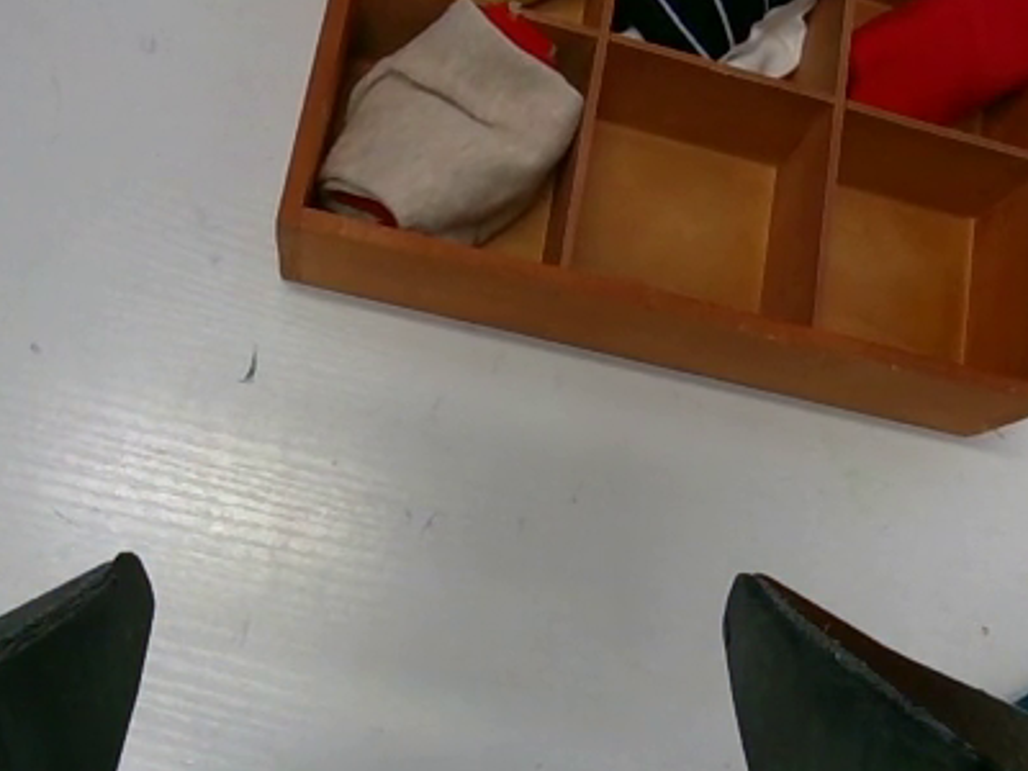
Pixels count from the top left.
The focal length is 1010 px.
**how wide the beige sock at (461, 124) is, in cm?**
6.6

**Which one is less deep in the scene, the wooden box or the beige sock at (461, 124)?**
beige sock

